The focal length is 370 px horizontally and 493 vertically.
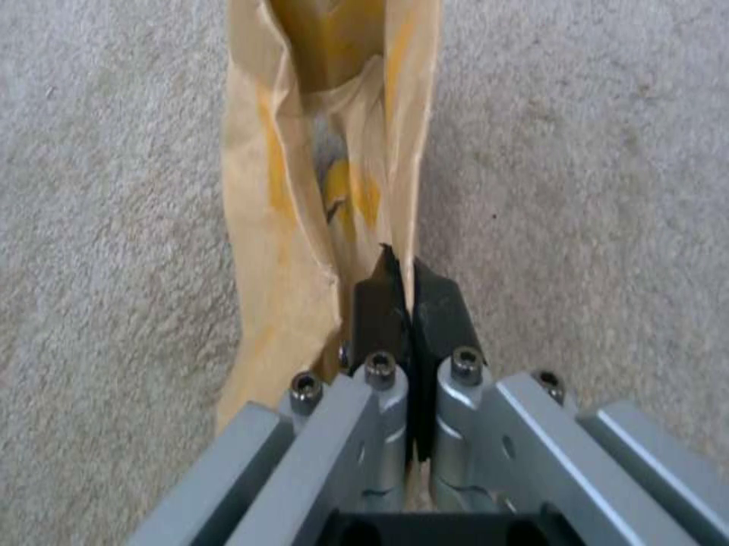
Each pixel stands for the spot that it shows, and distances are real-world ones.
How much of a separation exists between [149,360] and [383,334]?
0.147m

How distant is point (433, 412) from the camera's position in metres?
0.096

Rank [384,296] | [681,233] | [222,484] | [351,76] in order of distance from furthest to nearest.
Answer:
[351,76]
[681,233]
[384,296]
[222,484]

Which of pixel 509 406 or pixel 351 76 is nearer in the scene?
pixel 509 406

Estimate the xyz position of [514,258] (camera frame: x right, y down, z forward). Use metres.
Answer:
(0.064, -0.004, 0.159)

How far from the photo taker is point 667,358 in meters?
0.137

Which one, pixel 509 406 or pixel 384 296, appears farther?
pixel 384 296

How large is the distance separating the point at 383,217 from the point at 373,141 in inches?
1.24

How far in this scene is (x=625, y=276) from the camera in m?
0.148

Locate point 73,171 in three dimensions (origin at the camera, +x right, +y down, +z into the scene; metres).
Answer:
(-0.193, -0.049, 0.241)

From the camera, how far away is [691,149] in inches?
6.19

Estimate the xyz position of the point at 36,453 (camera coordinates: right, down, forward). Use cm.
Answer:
(-16.8, 7.0, 18.6)

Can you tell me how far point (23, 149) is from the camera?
0.842ft

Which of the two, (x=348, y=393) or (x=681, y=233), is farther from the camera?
(x=681, y=233)

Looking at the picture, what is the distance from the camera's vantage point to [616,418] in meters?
0.071

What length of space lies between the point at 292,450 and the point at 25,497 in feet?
0.657

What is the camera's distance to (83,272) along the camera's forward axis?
21.6cm

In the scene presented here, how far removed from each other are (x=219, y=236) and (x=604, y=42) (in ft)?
0.691

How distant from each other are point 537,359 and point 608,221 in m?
0.056

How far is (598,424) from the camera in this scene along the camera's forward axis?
0.073 m

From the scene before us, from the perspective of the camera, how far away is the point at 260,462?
6.9 centimetres

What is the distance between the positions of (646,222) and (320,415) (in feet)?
0.502

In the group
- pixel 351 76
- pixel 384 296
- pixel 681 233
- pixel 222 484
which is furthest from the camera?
pixel 351 76
